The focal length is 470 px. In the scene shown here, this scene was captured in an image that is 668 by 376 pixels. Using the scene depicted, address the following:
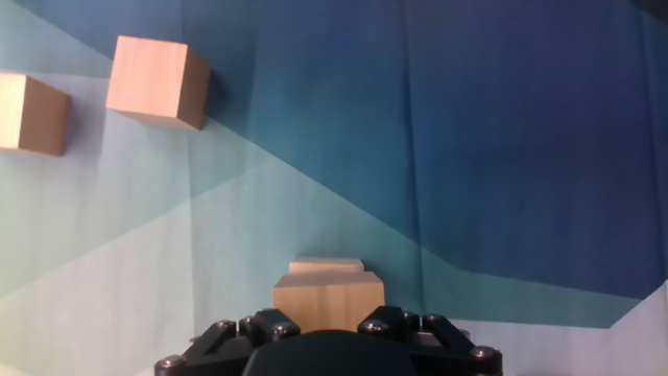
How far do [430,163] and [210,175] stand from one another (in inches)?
7.91

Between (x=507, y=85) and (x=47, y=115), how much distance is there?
40.8 cm

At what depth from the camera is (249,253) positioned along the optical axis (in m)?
0.424

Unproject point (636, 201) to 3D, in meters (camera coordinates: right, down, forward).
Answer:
(0.269, 0.016, 0.426)

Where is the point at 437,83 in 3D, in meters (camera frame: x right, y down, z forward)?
(0.093, -0.093, 0.435)

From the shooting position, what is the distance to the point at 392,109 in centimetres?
43.3

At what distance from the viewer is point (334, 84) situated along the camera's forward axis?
17.15 inches

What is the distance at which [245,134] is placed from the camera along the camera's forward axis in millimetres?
433

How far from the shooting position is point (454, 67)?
1.430ft

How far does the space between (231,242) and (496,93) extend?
27.7cm

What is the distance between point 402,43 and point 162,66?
0.212 m

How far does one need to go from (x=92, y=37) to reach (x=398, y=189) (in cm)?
31.6

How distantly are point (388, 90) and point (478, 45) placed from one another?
0.093 m

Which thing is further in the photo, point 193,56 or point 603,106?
point 603,106

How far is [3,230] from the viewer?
42.7 cm

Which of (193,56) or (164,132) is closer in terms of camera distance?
(193,56)

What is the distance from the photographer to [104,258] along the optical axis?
16.71 inches

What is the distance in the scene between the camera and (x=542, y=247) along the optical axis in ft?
1.388

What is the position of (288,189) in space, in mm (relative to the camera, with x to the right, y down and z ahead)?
(-44, 5, 429)

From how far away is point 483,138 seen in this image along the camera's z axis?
0.431 meters
